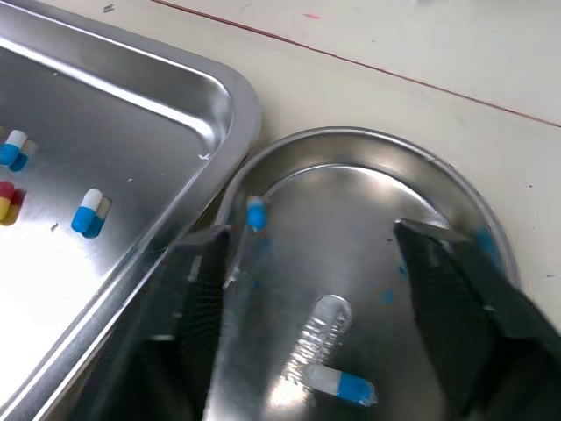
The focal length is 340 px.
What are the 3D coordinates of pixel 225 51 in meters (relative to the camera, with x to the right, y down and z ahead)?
(-0.035, -0.101, 0.215)

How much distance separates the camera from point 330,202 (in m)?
0.15

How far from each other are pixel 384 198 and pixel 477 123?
0.228 ft

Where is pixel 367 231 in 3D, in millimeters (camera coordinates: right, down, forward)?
(37, 9, 147)

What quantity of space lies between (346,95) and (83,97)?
15.7cm

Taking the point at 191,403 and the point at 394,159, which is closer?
the point at 191,403

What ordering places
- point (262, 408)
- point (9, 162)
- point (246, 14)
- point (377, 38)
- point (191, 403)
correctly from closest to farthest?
point (191, 403) → point (262, 408) → point (9, 162) → point (377, 38) → point (246, 14)

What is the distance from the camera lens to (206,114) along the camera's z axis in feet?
0.59

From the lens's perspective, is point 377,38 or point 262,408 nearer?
point 262,408

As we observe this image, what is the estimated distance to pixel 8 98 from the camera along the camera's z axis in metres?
0.21

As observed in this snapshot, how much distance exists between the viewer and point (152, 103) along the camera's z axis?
0.20 meters

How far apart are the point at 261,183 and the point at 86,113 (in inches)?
4.88

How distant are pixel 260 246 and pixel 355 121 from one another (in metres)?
0.08

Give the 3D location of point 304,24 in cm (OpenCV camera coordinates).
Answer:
(1.5, -12.5, 22.6)

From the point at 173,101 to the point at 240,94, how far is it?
0.160ft

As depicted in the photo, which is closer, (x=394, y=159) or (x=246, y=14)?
(x=394, y=159)

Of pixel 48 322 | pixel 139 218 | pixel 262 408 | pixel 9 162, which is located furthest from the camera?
pixel 9 162

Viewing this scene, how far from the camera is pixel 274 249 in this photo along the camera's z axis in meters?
0.14

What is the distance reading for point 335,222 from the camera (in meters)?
0.15

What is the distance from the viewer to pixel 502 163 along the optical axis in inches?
6.18

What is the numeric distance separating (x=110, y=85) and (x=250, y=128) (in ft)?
0.37

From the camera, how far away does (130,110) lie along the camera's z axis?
0.648ft

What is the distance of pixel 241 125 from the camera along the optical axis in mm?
156
